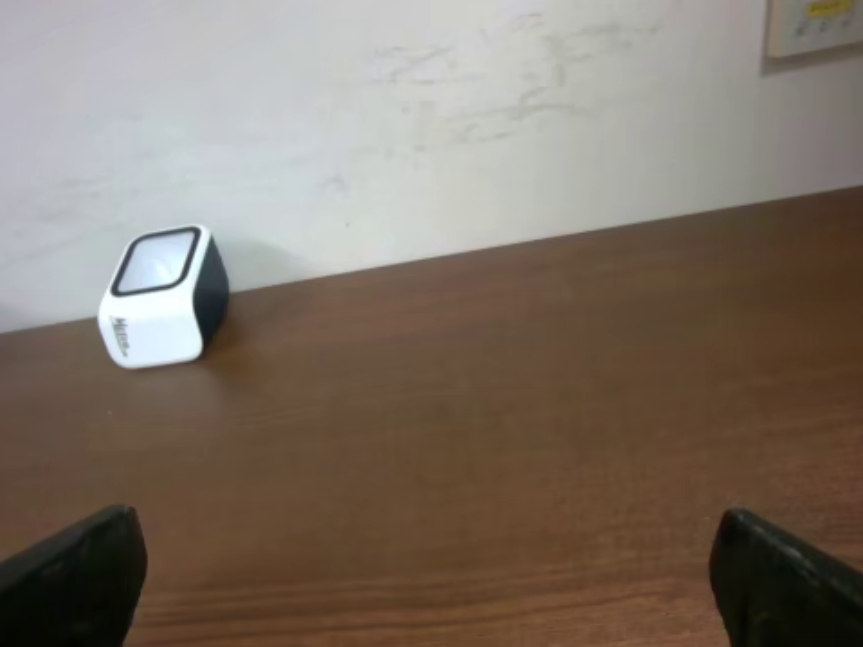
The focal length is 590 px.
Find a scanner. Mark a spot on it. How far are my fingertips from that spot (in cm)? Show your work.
Where the fingertips would meet: at (424, 536), depth ≈ 9.5 cm
Scanner: at (163, 296), depth ≈ 50.3 cm
Ahead = object depth - fingertip depth = 50.3 - 9.5 = 40.8 cm
Right of the fingertips ≈ -22.6 cm
Down from the fingertips ≈ -5.7 cm
Straight-line distance = √(ahead² + right² + down²) = √(40.8² + (-22.6)² + (-5.7)²) = 47.0 cm
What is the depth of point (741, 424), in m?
0.338
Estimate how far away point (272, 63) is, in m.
0.529
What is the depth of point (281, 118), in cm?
55.3
